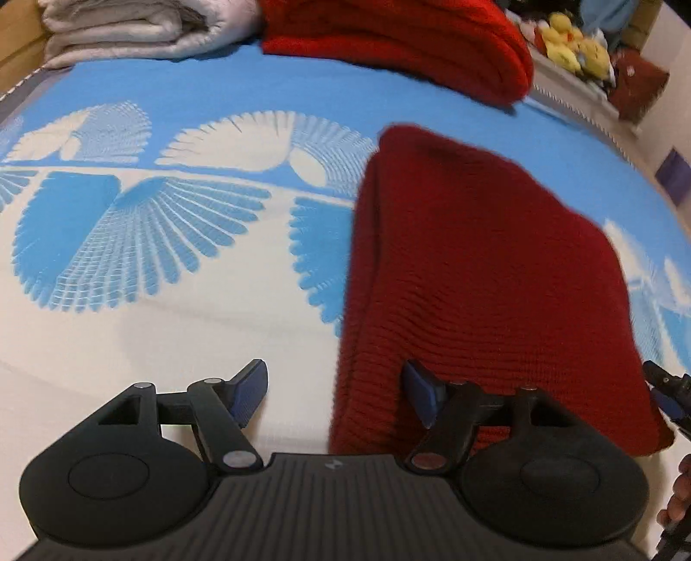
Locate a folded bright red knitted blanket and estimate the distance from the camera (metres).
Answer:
(410, 39), 0.469 metres

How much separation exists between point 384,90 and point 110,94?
460 mm

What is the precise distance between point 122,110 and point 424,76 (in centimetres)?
57.7

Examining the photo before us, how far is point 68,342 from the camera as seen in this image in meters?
0.167

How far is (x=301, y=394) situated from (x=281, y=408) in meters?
0.015

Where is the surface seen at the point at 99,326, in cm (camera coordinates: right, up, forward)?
(-16.5, -2.6, 18.0)

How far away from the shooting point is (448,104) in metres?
0.507

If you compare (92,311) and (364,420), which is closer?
(364,420)

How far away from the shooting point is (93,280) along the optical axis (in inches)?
7.71

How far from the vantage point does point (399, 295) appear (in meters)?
0.175

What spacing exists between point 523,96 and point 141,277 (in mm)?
795

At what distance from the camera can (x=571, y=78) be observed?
0.833 m

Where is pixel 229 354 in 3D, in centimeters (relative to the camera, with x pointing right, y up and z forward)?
(-6.8, -4.1, 19.4)

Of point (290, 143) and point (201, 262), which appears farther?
point (290, 143)

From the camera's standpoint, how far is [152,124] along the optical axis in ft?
1.022

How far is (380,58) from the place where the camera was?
1.675 ft

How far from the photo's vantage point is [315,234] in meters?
0.261

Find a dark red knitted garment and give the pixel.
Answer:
[483,275]

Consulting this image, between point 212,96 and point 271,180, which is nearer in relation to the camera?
point 271,180
